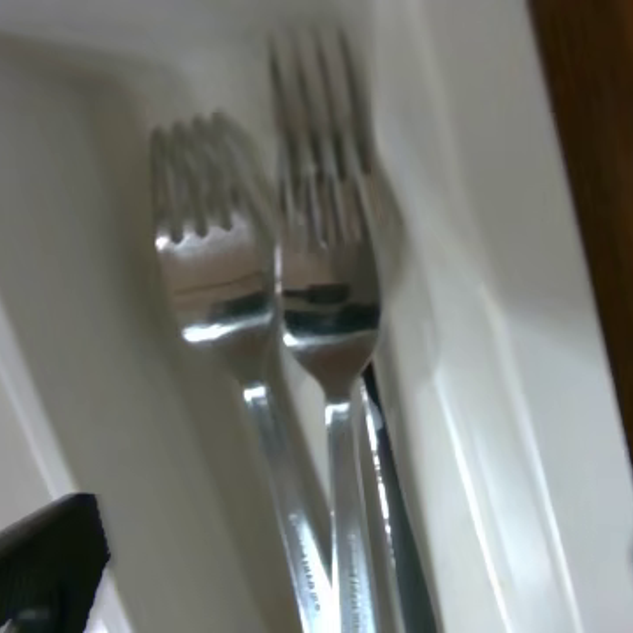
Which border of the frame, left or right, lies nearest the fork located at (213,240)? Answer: left
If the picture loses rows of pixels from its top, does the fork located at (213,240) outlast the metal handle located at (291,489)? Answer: no
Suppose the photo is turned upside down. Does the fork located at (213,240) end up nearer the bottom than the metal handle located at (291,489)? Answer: yes
